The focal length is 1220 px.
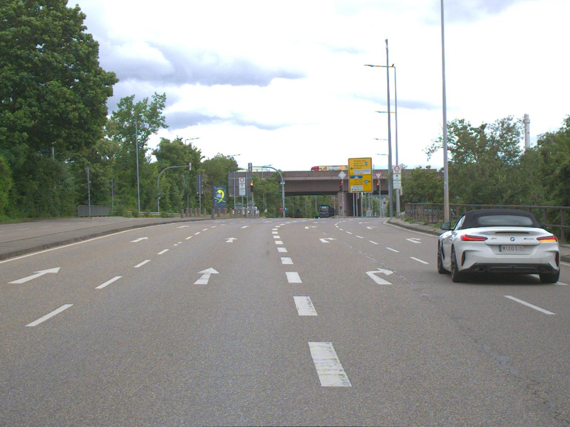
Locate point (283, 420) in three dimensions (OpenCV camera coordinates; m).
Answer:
(-0.01, 1.43, 8.48)

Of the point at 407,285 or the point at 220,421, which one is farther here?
the point at 407,285

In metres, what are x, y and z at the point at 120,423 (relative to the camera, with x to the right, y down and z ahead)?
(-1.12, 1.43, 8.34)

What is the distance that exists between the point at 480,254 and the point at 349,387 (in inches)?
428

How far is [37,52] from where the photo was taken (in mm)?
76426

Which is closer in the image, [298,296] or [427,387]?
[427,387]

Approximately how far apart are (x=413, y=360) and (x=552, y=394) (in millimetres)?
2124

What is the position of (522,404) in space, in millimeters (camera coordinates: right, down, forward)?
(1774, 1423, 9120)

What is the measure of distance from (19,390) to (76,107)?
6863cm

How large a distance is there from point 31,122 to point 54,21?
6.66m

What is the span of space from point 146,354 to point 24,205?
222 ft

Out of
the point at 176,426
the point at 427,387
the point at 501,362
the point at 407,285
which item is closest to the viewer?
the point at 176,426

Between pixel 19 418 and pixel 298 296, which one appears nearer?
pixel 19 418

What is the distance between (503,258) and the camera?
20.3 metres

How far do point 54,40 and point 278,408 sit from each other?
69.8 m

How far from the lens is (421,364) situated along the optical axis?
11.3 m

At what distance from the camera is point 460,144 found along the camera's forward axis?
5781cm

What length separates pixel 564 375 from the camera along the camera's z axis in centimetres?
1061

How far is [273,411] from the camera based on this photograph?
8.83 metres

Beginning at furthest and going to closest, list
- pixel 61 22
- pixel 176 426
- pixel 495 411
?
1. pixel 61 22
2. pixel 495 411
3. pixel 176 426

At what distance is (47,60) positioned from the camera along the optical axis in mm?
75935

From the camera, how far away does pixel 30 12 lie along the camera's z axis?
76164 millimetres

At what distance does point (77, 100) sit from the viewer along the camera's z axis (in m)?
77.3
